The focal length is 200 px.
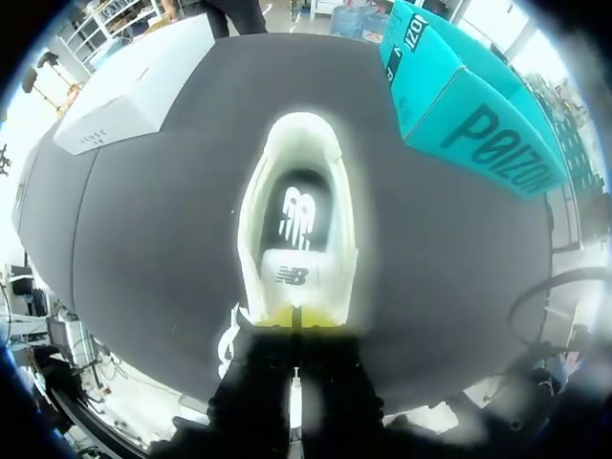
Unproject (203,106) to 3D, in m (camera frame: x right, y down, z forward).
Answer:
(-0.153, -0.199, 0.249)

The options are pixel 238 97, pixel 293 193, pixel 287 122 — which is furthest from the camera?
pixel 238 97

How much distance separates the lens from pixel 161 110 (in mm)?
231

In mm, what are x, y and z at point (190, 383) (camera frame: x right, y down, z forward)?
(-148, 207, 186)

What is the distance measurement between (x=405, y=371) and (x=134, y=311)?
38.4 centimetres

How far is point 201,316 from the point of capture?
7.99 inches

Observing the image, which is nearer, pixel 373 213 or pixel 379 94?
pixel 373 213

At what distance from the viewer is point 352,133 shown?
24.1cm

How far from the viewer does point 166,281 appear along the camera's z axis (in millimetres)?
208

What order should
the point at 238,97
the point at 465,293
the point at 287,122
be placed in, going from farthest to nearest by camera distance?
the point at 238,97 > the point at 465,293 > the point at 287,122

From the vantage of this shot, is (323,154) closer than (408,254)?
Yes

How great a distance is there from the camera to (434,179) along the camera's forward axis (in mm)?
232

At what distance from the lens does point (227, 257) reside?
0.702 feet

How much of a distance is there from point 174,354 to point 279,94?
1.303 ft

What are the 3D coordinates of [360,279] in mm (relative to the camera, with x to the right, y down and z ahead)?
(66, 53, 211)

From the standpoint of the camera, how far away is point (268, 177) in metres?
0.14

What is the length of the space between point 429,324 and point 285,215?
0.23 m

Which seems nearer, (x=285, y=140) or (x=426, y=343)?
(x=285, y=140)

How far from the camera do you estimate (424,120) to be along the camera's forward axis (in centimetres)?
18.1

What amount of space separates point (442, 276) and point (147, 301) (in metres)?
0.39

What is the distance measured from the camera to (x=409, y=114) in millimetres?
206

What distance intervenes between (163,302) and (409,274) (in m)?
0.31

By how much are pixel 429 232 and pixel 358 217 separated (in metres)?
0.10
